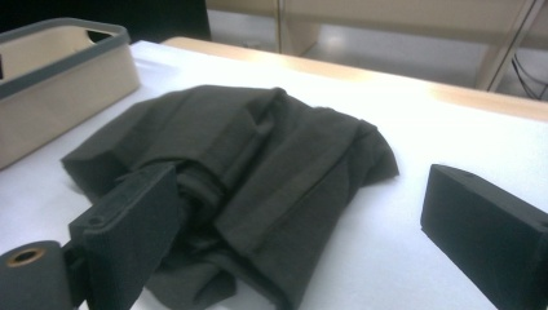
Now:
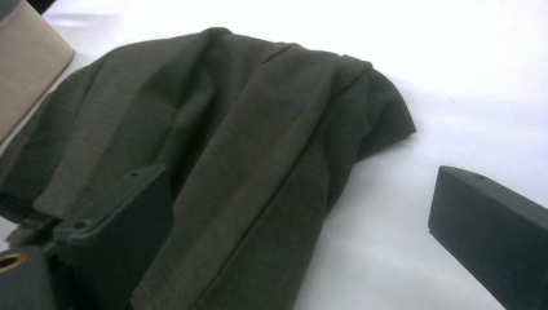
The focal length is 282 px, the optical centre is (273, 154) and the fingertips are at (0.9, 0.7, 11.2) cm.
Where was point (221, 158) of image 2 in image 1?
[287, 155]
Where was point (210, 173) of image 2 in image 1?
[279, 162]
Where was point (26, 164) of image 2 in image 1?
[130, 139]
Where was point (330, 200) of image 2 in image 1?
[348, 198]
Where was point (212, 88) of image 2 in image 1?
[273, 122]
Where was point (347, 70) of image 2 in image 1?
[364, 126]
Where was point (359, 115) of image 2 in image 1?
[369, 154]
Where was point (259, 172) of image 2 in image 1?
[308, 168]
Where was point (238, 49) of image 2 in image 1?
[292, 104]
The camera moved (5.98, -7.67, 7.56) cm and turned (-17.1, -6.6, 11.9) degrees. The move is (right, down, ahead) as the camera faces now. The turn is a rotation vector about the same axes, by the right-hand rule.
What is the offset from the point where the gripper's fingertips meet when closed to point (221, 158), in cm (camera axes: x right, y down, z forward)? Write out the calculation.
Same point in image 1: (287, 155)
Lens distortion: small
With the camera's turn undone = (287, 155) rotated by (17.1, 6.6, -11.9) degrees = (312, 62)
Disparity in y = 62 - 158 = -96 px
Pixels from centre = 62 - 154 = -92 px
Depth = (focal length * move down - pixels from centre * move ahead) / disparity = (282 * (-7.67) - (-92) * 7.56) / (-96) = (-2162.94 - (-695.52)) / (-96) = -1467.42 / (-96) = 15.3 cm
Right of the camera = (x - centre x) * depth / focal length = (221 - 273) * 15.3 / 282 = -2.8 cm
Down from the camera = (y - centre y) * depth / focal length = (158 - 154) * 15.3 / 282 = 0.2 cm
From the fingertips = (right, down, depth) - fingertips = (-2.8, 0.2, 15.3) - (0.9, 0.7, 11.2) = (-3.7, -0.5, 4.1) cm
Between the fingers? no
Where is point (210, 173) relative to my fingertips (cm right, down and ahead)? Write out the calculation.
Same point in image 1: (279, 162)
Lens distortion: small
With the camera's turn undone = (279, 162) rotated by (17.1, 6.6, -11.9) degrees = (305, 71)
Disparity in y = 71 - 173 = -102 px
Pixels from centre = 71 - 154 = -83 px
Depth = (focal length * move down - pixels from centre * move ahead) / disparity = (282 * (-7.67) - (-83) * 7.56) / (-102) = (-2162.94 - (-627.48)) / (-102) = -1535.46 / (-102) = 15.1 cm
Right of the camera = (x - centre x) * depth / focal length = (210 - 273) * 15.1 / 282 = -3.4 cm
Down from the camera = (y - centre y) * depth / focal length = (173 - 154) * 15.1 / 282 = 1.0 cm
From the fingertips = (right, down, depth) - fingertips = (-3.4, 1.0, 15.1) - (0.9, 0.7, 11.2) = (-4.3, 0.3, 3.9) cm
Between the fingers? no
